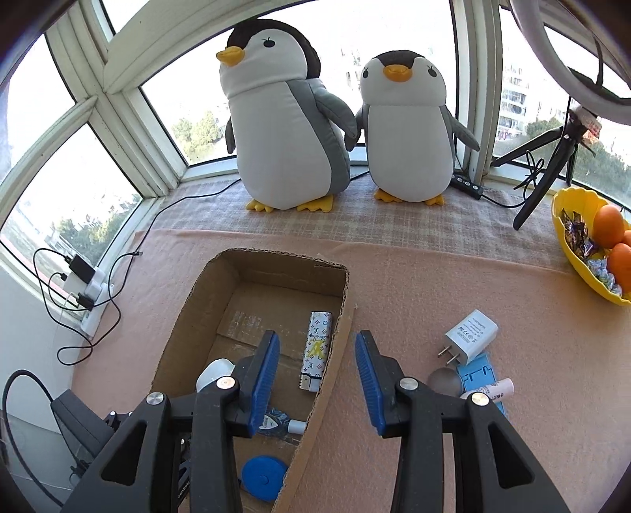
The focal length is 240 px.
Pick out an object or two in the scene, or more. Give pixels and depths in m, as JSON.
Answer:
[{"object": "blue round disc", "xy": [262, 474], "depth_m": 0.167}, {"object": "white charger", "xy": [469, 336], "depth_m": 0.188}, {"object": "cardboard box", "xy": [185, 316], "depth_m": 0.240}, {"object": "blue holder", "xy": [477, 375], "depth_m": 0.185}, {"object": "patterned lighter", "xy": [316, 351], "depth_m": 0.226}, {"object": "small tube", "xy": [493, 389], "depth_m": 0.158}]

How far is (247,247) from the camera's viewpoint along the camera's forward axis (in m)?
0.353

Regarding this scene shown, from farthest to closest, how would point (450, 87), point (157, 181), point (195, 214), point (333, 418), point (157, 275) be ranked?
point (157, 181) → point (195, 214) → point (157, 275) → point (450, 87) → point (333, 418)

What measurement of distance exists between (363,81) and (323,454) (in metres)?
0.401

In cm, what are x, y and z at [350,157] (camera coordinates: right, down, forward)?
(6.0, -20.7, 39.3)

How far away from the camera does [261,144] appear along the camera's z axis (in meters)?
0.289

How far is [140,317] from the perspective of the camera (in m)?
0.338

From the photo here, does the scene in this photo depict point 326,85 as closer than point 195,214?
Yes

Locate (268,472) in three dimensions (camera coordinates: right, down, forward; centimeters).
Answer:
(-4.4, 18.2, 16.7)

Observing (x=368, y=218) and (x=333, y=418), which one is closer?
(x=333, y=418)

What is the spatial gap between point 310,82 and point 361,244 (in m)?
0.223

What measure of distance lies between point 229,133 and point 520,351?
498mm

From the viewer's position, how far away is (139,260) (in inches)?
16.85

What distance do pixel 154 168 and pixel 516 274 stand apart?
77.6cm

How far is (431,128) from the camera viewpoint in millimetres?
222

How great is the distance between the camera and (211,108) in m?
0.395

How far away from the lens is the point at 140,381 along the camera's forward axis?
0.271 m

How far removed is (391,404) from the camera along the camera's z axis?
0.227 feet
